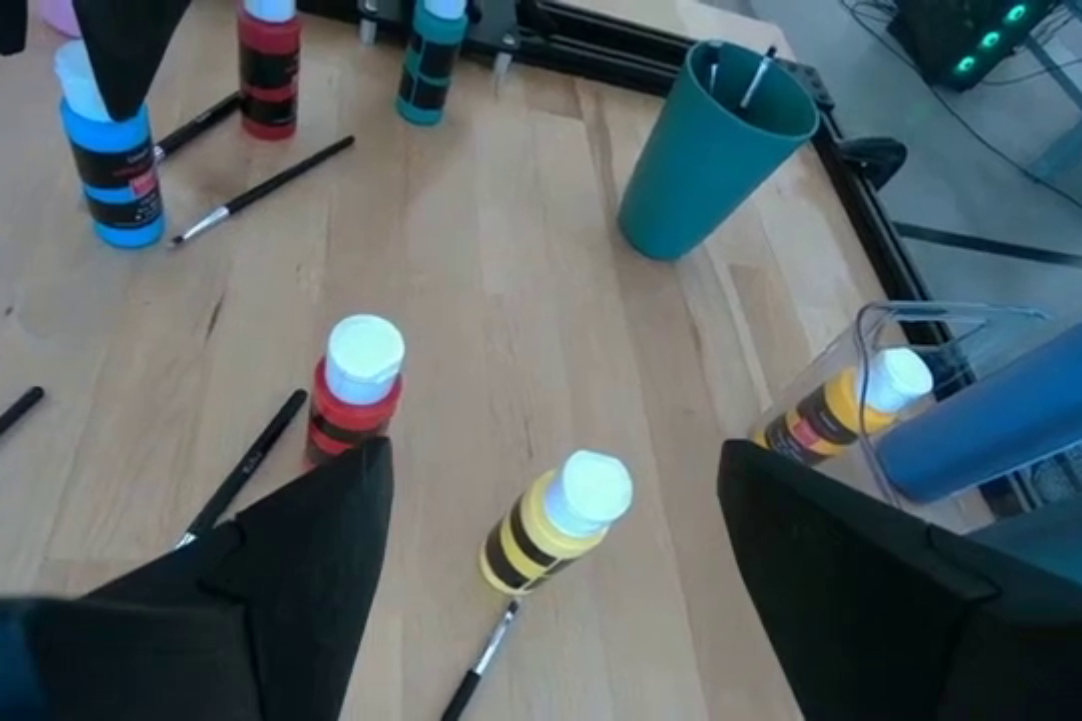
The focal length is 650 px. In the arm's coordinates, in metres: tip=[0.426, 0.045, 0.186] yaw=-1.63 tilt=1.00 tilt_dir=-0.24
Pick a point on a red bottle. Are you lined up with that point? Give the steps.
Red bottle: at (279, 33)
Where the gripper would land, going straight down: (396, 670)
Offset right in the picture ≈ -0.106 m
Offset up in the picture ≈ 0.299 m
Picture right, in the arm's axes = (cos(yaw), sin(yaw)) = (cos(-1.63), sin(-1.63)) = (-0.059, -0.998)
Picture up, in the arm's axes = (-sin(yaw), cos(yaw)) = (0.998, -0.059)
Move = offset right · picture right + offset up · picture up = -0.106 · (-0.059, -0.998) + 0.299 · (0.998, -0.059) = (0.305, 0.088) m
New position = tip + move = (0.426, 0.045) + (0.305, 0.088) = (0.731, 0.133) m
Distance to move = √(0.305² + 0.088²) = 0.317 m
Lined up (within 0.02 m)? 0.317 ≥ 0.02, so no
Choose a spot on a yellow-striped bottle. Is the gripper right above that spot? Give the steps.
Yellow-striped bottle: at (552, 529)
Where the gripper would land, going straight down: (396, 670)
Offset right in the picture ≈ 0.043 m
Offset up in the picture ≈ 0.039 m
Picture right, in the arm's axes = (cos(yaw), sin(yaw)) = (cos(-1.63), sin(-1.63)) = (-0.059, -0.998)
Picture up, in the arm's axes = (-sin(yaw), cos(yaw)) = (0.998, -0.059)
Move = offset right · picture right + offset up · picture up = 0.043 · (-0.059, -0.998) + 0.039 · (0.998, -0.059) = (0.036, -0.045) m
New position = tip + move = (0.426, 0.045) + (0.036, -0.045) = (0.462, 0.000) m
Distance to move = √(0.036² + (-0.045)²) = 0.058 m
Lined up (within 0.02 m)? 0.058 ≥ 0.02, so no
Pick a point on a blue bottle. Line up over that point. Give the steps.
Blue bottle: at (1062, 397)
Where the gripper would land, going straight down: (396, 670)
Offset right in the picture ≈ 0.298 m
Offset up in the picture ≈ 0.119 m
Picture right, in the arm's axes = (cos(yaw), sin(yaw)) = (cos(-1.63), sin(-1.63)) = (-0.059, -0.998)
Picture up, in the arm's axes = (-sin(yaw), cos(yaw)) = (0.998, -0.059)
Move = offset right · picture right + offset up · picture up = 0.298 · (-0.059, -0.998) + 0.119 · (0.998, -0.059) = (0.101, -0.304) m
New position = tip + move = (0.426, 0.045) + (0.101, -0.304) = (0.527, -0.259) m
Distance to move = √(0.101² + (-0.304)²) = 0.320 m
Already lined up (within 0.02 m)? 0.320 ≥ 0.02, so no
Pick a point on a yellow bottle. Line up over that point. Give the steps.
Yellow bottle: at (810, 433)
Where the gripper would land, going straight down: (396, 670)
Offset right in the picture ≈ 0.202 m
Offset up in the picture ≈ 0.118 m
Picture right, in the arm's axes = (cos(yaw), sin(yaw)) = (cos(-1.63), sin(-1.63)) = (-0.059, -0.998)
Picture up, in the arm's axes = (-sin(yaw), cos(yaw)) = (0.998, -0.059)
Move = offset right · picture right + offset up · picture up = 0.202 · (-0.059, -0.998) + 0.118 · (0.998, -0.059) = (0.106, -0.209) m
New position = tip + move = (0.426, 0.045) + (0.106, -0.209) = (0.532, -0.164) m
Distance to move = √(0.106² + (-0.209)²) = 0.234 m
Already lined up (within 0.02 m)? 0.234 ≥ 0.02, so no
